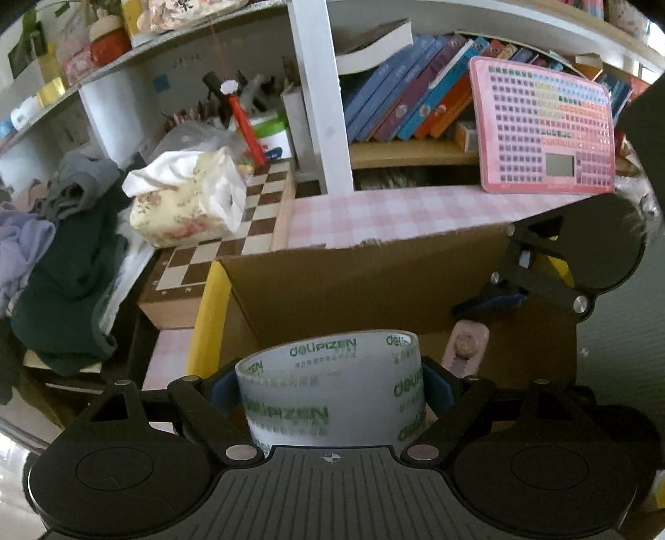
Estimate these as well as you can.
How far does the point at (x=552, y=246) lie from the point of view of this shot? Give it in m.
The camera is 0.115 meters from the point at (x=552, y=246).

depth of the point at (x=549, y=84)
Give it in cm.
Roughly 33.2 centimeters.

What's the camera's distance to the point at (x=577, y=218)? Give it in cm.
I'd say 10.3 centimeters.

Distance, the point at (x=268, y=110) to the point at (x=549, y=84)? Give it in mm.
Estimated: 494 millimeters.

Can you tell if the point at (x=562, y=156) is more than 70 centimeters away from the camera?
No.

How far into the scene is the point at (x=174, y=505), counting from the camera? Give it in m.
Around 0.040 meters.

